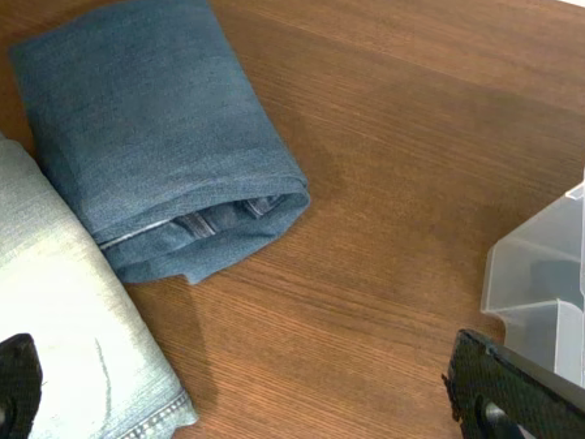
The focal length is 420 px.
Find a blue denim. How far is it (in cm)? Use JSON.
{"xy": [173, 172], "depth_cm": 31.2}
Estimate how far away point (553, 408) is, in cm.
6.5
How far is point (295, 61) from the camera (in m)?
0.428
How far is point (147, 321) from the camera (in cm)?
33.1
